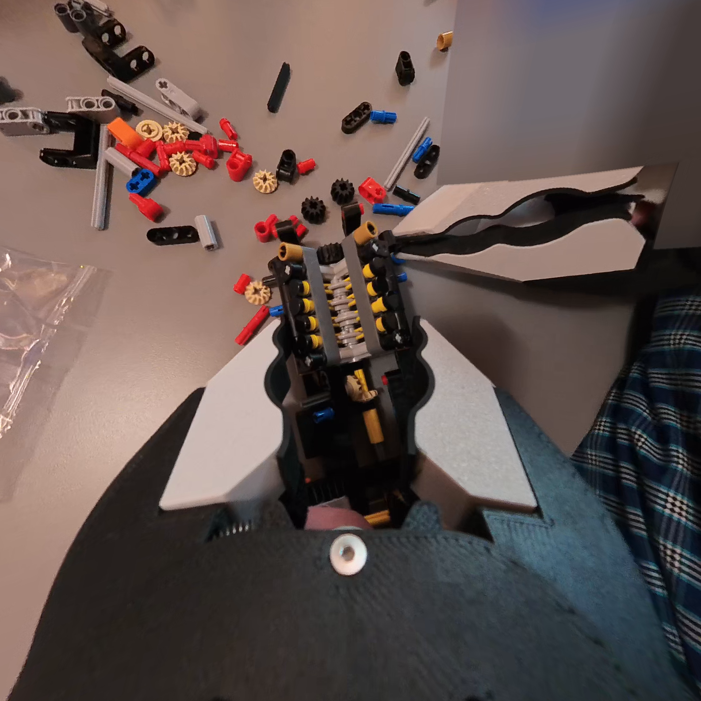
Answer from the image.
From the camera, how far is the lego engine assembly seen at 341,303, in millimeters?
About 135 mm
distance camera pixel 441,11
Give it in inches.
About 7.8 in
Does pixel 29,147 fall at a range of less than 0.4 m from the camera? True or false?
True
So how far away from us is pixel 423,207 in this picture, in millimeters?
About 135 mm
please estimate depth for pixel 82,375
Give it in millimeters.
About 138 mm
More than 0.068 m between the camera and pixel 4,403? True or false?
True
